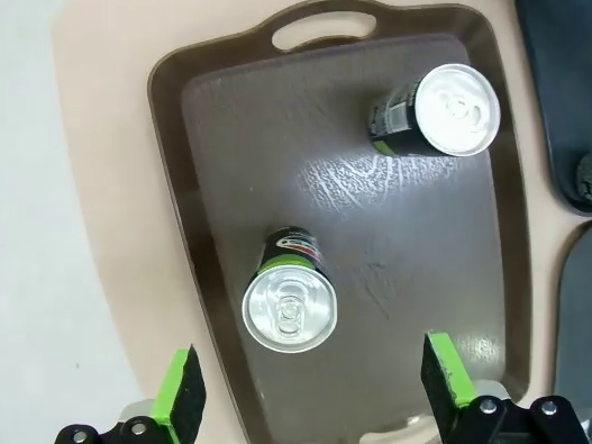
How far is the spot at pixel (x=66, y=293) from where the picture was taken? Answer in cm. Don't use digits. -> thirty-three centimetres
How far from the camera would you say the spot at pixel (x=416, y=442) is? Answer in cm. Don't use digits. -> thirty-six centimetres
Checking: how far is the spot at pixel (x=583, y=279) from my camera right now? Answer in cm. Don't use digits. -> thirty-six centimetres
